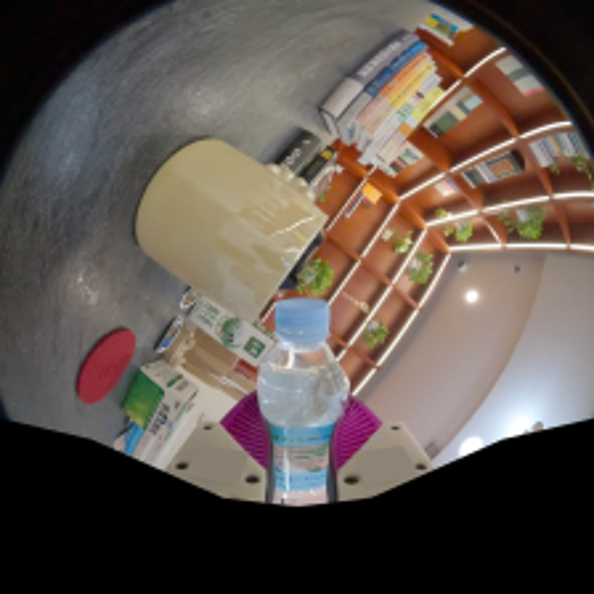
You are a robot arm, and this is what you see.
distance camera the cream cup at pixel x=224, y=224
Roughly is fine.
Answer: 10 cm
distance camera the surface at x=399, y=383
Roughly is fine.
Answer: 210 cm
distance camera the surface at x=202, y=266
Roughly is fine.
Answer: 10 cm
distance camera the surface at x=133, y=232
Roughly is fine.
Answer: 10 cm
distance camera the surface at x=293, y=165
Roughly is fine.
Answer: 23 cm
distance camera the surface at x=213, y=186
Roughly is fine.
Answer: 9 cm
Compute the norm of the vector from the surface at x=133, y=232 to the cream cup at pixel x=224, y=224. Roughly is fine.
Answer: 6 cm
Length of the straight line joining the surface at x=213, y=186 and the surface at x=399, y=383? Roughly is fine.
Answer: 247 cm
